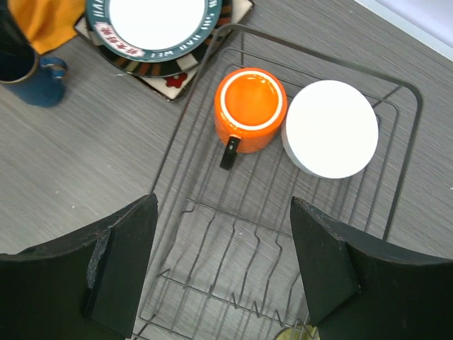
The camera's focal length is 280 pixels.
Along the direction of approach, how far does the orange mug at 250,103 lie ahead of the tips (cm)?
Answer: Around 17.5 cm
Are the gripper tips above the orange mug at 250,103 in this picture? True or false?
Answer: False
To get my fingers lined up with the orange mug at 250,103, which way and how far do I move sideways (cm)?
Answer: 2.8 cm to the right
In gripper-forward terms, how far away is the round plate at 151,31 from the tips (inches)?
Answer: Around 13.6 in
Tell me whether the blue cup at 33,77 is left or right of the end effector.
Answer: Left
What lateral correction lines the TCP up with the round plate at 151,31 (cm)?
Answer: 11.4 cm to the left
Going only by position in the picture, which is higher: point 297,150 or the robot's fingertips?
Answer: Point 297,150
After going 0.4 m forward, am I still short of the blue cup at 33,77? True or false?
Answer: False
